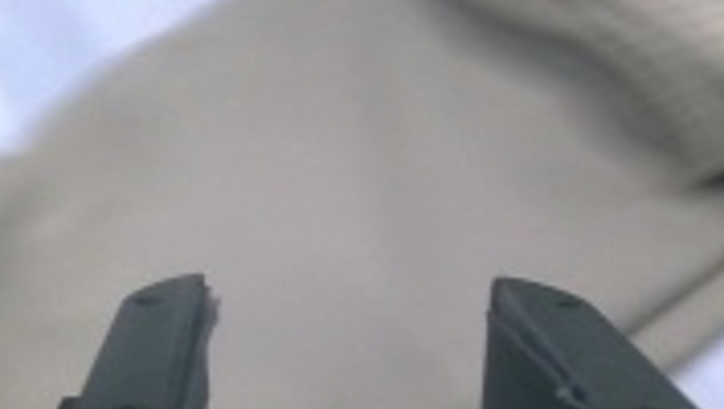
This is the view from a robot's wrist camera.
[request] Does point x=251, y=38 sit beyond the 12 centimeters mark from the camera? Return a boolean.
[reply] true
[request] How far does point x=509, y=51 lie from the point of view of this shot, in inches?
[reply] I'd estimate 8.4 inches.
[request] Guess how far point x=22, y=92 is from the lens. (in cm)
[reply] Maybe 21.6 centimeters.
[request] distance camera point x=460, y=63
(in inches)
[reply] Around 8.4 inches.
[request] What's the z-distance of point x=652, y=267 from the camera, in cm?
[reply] Estimated at 17.1 centimeters.
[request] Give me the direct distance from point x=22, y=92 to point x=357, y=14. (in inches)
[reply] About 3.3 inches.
